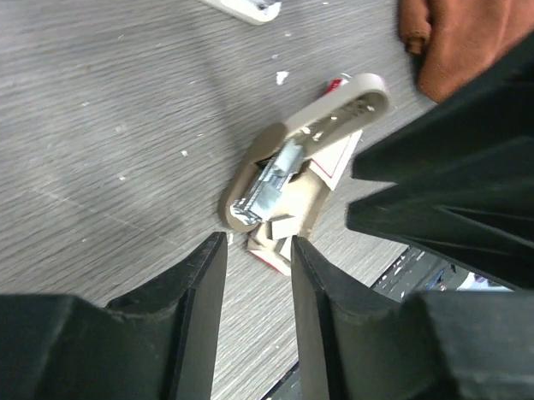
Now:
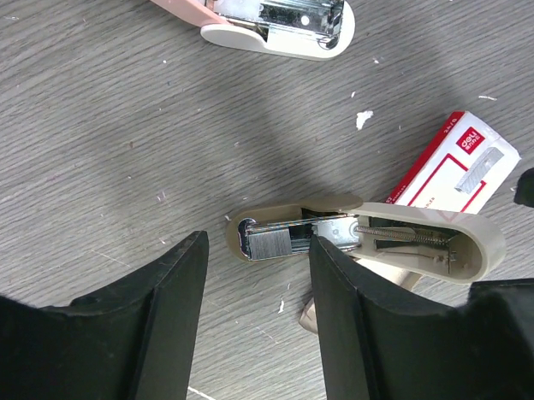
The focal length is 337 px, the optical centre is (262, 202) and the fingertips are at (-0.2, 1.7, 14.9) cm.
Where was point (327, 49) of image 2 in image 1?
[263, 13]
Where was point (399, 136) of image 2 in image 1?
[302, 94]
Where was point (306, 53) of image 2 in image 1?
[248, 13]
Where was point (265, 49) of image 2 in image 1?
[219, 2]
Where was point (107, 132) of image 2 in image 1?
[59, 49]
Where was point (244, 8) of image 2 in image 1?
out of view
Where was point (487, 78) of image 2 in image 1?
[346, 61]
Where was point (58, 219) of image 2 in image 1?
out of view
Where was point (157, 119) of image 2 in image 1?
[118, 46]
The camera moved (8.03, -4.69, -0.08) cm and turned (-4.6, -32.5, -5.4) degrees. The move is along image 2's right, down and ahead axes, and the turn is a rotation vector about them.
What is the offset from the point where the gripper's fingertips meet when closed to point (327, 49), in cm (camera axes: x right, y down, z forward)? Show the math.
In image 1: (263, 13)
Lens distortion: small
Without the rotation = (263, 13) rotated by (4.6, 32.5, 5.4) degrees = (512, -59)
Parallax in x = 512 - 327 = 185 px
Pixels from centre = 512 - 262 = 250 px
Depth = (focal length * move right - pixels from centre * move ahead) / parallax = (337 * 8.03 - 250 * (-0.08)) / 185 = (2706.11 - (-20)) / 185 = 2726.11 / 185 = 14.7 cm
Right of the camera = (x - centre x) * depth / focal length = (327 - 262) * 14.7 / 337 = 2.8 cm
Down from the camera = (y - centre y) * depth / focal length = (49 - 202) * 14.7 / 337 = -6.7 cm
From the fingertips = (right, down, depth) - fingertips = (2.8, -6.7, 14.7) - (-0.2, 1.7, 14.9) = (3.0, -8.4, -0.2) cm
Between the fingers? no
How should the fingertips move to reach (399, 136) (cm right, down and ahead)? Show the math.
In image 1: (302, 94)
Lens distortion: small
Without the rotation = (302, 94) rotated by (4.6, 32.5, 5.4) degrees = (561, 41)
Parallax in x = 561 - 399 = 162 px
Pixels from centre = 561 - 262 = 299 px
Depth = (focal length * move right - pixels from centre * move ahead) / parallax = (337 * 8.03 - 299 * (-0.08)) / 162 = (2706.11 - (-23.92)) / 162 = 2730.03 / 162 = 16.9 cm
Right of the camera = (x - centre x) * depth / focal length = (399 - 262) * 16.9 / 337 = 6.9 cm
Down from the camera = (y - centre y) * depth / focal length = (136 - 202) * 16.9 / 337 = -3.3 cm
From the fingertips = (right, down, depth) - fingertips = (6.9, -3.3, 16.9) - (-0.2, 1.7, 14.9) = (7.1, -5.0, 2.0) cm
Between the fingers? no
